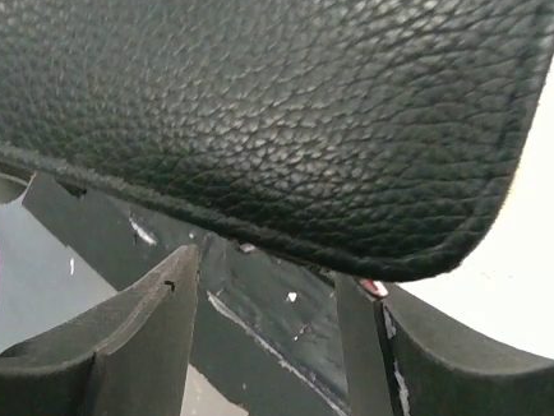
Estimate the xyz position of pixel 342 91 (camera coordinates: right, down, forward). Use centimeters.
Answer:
(0.8, -1.5, 6.4)

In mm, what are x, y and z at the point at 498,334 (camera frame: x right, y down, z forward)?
(131, 75, 299)

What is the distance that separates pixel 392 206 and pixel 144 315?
0.052m

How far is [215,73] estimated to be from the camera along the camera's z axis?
0.068 metres

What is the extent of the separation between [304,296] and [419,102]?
0.296 metres

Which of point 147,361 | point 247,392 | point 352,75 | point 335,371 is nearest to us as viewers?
point 352,75

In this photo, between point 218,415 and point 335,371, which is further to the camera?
point 218,415

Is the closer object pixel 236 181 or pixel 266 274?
pixel 236 181

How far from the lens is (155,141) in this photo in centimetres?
7.3

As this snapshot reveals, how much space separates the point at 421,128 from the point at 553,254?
26.7 cm

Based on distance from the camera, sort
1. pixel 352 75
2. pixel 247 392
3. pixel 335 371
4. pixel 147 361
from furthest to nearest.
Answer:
pixel 247 392
pixel 335 371
pixel 147 361
pixel 352 75

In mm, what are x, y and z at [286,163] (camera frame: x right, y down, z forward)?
(1, -6, 68)

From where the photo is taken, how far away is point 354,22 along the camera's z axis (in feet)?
0.204

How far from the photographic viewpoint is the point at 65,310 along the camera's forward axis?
42.9 cm

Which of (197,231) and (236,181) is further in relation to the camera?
(197,231)

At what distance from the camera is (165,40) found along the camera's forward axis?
70mm

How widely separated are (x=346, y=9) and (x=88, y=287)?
0.402 meters

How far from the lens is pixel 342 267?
0.069m

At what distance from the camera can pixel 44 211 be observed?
0.433 m

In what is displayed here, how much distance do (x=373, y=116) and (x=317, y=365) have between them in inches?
12.10

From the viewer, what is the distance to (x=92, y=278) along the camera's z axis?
415mm

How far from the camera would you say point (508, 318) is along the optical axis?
0.297 m
